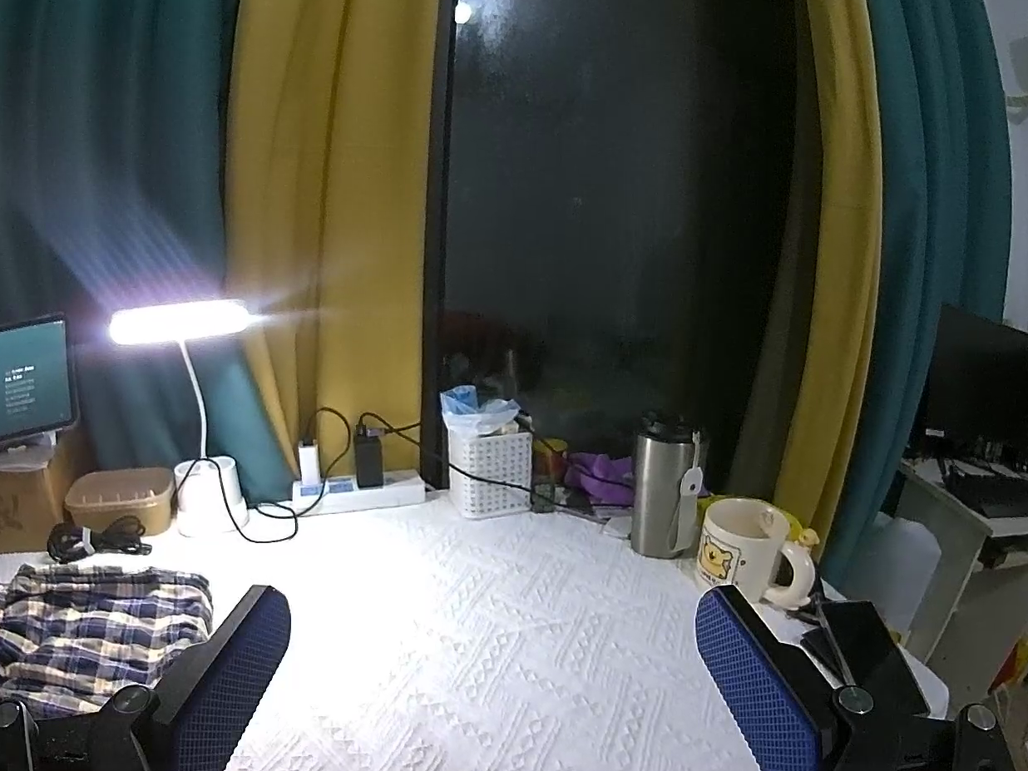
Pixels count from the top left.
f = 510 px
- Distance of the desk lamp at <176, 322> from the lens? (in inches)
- about 18.2 inches
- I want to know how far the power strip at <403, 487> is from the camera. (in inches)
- about 28.4 inches
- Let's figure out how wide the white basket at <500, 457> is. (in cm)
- about 11.1 centimeters
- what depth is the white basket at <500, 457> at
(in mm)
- about 669 millimeters
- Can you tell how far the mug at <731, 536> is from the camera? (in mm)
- about 478 millimeters
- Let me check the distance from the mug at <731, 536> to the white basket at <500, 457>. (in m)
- about 0.312 meters
